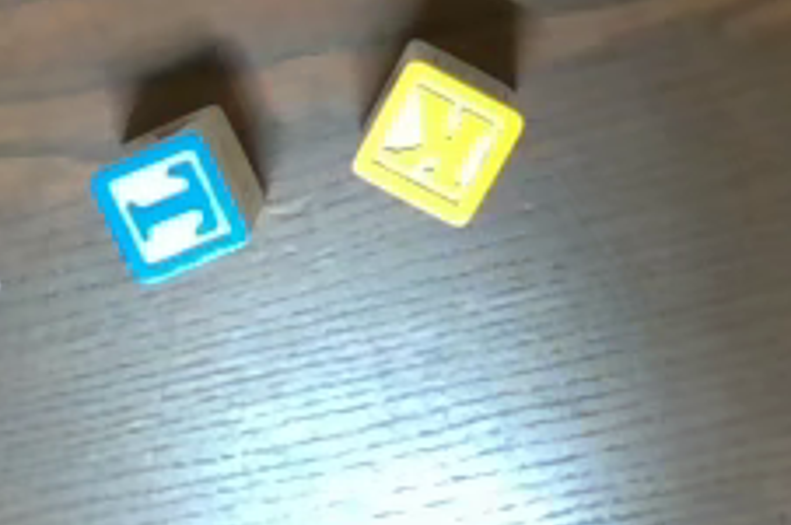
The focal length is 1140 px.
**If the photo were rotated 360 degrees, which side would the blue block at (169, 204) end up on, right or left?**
Left

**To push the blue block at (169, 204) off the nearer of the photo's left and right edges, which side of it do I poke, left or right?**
Right

